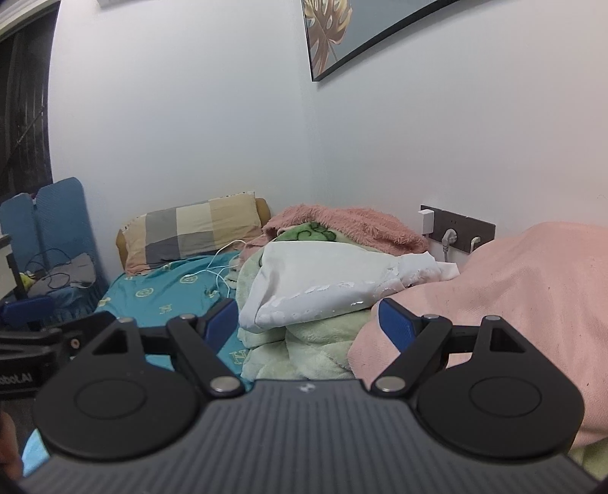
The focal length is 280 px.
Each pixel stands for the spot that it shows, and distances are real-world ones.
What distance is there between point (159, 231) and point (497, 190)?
1301 mm

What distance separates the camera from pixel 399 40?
0.635 m

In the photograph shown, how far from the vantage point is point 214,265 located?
110.7 centimetres

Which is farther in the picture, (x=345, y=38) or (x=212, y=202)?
(x=212, y=202)

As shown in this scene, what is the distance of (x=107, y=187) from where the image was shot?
1257 millimetres

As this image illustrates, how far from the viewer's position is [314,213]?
675mm

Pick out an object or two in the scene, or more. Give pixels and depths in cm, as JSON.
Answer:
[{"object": "pale green fleece blanket", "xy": [304, 349], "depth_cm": 38.2}]

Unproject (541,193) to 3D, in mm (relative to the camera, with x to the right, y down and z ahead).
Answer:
(425, -79, 385)

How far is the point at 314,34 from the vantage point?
105.0cm

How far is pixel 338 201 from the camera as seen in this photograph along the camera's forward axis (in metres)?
1.273

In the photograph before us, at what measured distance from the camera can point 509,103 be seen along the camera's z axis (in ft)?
1.317

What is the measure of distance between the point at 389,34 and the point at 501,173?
1.741ft

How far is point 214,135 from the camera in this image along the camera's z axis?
139.2 centimetres

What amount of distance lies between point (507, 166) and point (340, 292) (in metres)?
0.417

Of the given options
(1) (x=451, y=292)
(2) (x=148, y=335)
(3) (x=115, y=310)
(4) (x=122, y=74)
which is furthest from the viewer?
(4) (x=122, y=74)

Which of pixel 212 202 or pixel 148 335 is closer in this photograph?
pixel 148 335

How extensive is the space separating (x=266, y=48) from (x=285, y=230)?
4.188 ft

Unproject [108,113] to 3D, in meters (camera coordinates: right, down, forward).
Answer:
(-1.110, -0.681, 1.165)
